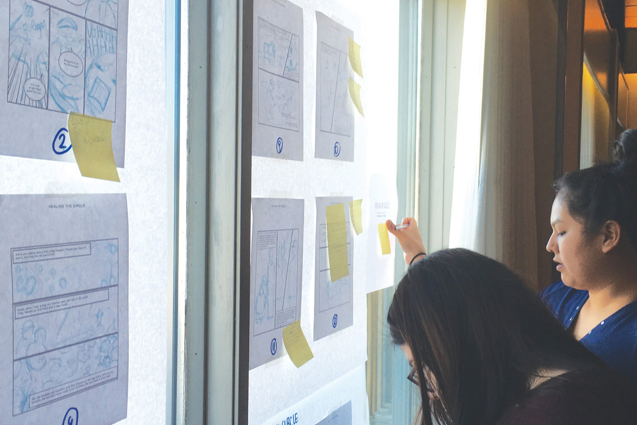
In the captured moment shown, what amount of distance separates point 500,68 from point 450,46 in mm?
264

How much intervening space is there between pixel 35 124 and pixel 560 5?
255cm

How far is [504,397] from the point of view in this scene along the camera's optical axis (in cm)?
99

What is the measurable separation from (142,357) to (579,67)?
2.97 metres

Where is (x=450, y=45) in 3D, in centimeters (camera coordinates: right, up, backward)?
(42, 53, -209)

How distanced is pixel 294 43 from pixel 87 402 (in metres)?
0.73

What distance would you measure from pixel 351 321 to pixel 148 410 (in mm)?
736

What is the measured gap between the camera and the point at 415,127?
205 cm

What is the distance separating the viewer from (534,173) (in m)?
2.52

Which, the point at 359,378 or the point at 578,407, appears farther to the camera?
the point at 359,378

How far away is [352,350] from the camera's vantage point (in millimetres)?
1540

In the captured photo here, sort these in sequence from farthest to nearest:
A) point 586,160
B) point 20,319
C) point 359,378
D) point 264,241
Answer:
1. point 586,160
2. point 359,378
3. point 264,241
4. point 20,319

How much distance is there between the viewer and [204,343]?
882mm

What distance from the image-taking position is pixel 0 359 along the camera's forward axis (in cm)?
64

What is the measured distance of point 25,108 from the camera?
0.65 metres

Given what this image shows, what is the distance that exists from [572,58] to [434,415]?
7.48 feet

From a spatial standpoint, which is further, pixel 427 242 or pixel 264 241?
pixel 427 242

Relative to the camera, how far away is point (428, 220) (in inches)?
83.9

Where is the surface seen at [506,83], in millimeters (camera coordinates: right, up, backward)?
(549, 376, -1921)

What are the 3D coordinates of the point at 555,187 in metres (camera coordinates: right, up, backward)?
(0.68, 0.07, -1.88)

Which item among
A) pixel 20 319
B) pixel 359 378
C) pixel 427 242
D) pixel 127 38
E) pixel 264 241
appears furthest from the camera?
pixel 427 242

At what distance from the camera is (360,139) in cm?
151
